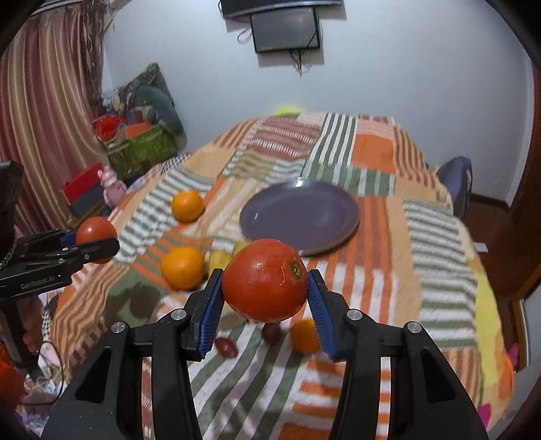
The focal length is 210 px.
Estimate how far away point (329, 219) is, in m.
0.321
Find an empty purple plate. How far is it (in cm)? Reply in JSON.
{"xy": [299, 216], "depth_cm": 34.4}
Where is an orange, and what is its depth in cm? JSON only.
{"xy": [187, 205], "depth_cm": 38.0}
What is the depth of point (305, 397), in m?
0.131
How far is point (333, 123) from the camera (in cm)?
57.6
